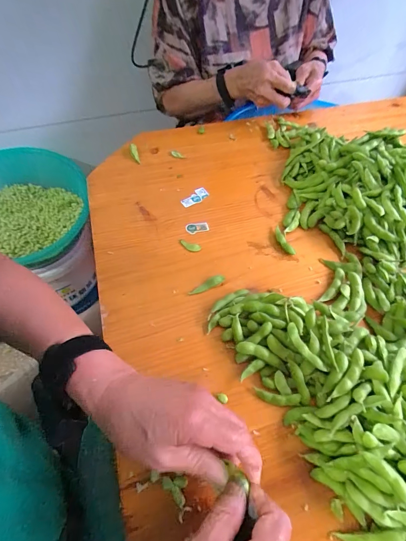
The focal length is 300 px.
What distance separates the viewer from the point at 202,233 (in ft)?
1.482

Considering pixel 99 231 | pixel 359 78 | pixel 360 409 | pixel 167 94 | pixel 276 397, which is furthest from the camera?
pixel 359 78

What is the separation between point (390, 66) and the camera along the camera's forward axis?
112.7 centimetres

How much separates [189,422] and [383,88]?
1.473 m

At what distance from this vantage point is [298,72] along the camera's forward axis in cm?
61.3

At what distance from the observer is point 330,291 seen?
1.285ft

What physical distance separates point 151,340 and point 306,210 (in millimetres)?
307

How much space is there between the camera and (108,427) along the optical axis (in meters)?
0.243

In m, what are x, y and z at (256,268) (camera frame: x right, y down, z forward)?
(0.075, -0.003, 0.418)

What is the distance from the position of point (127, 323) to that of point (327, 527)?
0.277m

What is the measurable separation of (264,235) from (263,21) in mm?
567

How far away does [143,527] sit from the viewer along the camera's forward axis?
0.258 meters

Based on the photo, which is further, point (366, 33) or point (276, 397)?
point (366, 33)

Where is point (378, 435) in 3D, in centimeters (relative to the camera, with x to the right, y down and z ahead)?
(15.6, 14.6, 26.5)

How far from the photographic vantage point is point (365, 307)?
0.377m

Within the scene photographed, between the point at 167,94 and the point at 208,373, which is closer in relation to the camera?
the point at 208,373

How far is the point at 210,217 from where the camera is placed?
473 millimetres

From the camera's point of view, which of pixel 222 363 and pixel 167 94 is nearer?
pixel 222 363

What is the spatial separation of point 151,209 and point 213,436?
0.347 meters

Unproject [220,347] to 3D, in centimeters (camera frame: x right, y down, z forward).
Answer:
(2.1, 9.1, 35.3)

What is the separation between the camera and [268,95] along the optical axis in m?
0.573

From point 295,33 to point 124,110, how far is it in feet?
1.738

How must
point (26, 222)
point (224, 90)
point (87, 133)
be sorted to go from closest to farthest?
point (224, 90)
point (26, 222)
point (87, 133)
